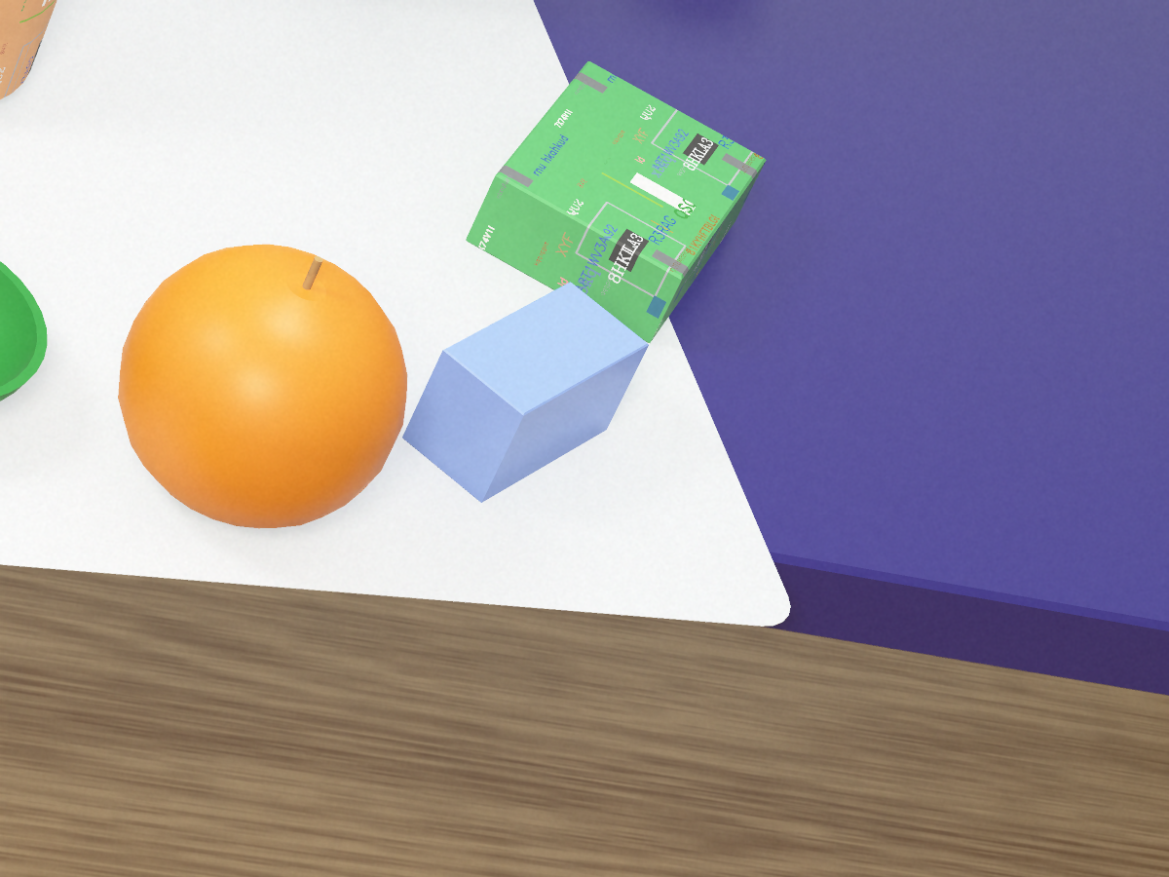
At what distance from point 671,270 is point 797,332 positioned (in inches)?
2.69

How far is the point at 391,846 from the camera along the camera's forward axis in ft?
7.459

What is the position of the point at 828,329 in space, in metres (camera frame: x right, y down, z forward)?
(0.078, -0.035, 1.476)

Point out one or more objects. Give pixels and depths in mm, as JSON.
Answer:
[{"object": "box", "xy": [616, 199], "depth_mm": 1434}]

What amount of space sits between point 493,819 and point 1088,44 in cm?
75.8

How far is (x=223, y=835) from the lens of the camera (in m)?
2.235

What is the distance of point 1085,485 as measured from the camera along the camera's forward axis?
4.802 ft

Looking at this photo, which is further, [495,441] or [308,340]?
[495,441]

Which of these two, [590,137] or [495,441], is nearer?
[495,441]

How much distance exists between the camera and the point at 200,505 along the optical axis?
1.266 meters

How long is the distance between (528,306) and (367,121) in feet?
0.440

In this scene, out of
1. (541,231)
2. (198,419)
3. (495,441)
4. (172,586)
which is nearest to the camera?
(198,419)

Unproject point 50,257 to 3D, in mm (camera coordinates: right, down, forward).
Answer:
(-157, -53, 1352)

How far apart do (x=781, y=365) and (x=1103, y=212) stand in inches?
7.59

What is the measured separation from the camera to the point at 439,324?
139.9cm

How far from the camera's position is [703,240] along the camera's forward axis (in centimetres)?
143.6

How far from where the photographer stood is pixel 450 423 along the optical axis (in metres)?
1.336

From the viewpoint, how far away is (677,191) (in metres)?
1.451
